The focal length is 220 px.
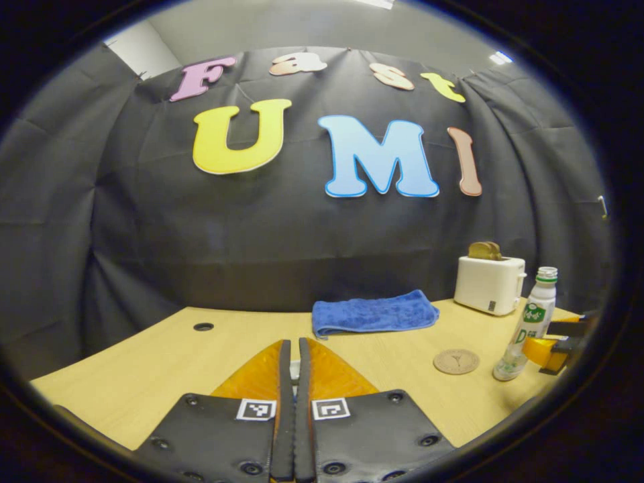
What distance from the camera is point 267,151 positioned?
2.072 ft

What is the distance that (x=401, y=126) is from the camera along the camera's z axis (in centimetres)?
68.0

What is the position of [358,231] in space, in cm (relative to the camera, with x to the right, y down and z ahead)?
(11.4, -3.6, 65.2)

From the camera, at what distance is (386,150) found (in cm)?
67.1

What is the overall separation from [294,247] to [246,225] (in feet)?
0.549

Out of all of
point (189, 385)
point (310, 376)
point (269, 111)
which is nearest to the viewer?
point (310, 376)

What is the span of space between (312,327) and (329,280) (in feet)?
0.590

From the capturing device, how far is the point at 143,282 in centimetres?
56.4

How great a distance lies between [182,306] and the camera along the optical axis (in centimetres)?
62.3

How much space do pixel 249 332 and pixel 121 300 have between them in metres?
0.578

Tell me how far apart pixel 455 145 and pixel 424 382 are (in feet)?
3.084

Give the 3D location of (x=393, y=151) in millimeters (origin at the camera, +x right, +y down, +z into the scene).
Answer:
(267, -359, 671)

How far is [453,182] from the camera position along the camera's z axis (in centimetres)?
68.2

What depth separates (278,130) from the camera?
0.646 metres

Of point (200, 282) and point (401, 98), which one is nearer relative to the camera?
point (200, 282)

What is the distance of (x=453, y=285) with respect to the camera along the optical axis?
682 millimetres

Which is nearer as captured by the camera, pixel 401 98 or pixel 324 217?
pixel 324 217

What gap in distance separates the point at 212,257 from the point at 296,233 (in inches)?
11.00

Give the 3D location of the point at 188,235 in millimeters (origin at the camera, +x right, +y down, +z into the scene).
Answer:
(-428, -23, 589)

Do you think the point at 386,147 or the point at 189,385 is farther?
the point at 386,147

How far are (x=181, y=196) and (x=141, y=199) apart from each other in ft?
0.588

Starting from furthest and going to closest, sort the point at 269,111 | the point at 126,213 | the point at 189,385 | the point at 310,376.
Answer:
the point at 269,111
the point at 126,213
the point at 189,385
the point at 310,376

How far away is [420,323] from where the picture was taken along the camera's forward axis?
0.500 m
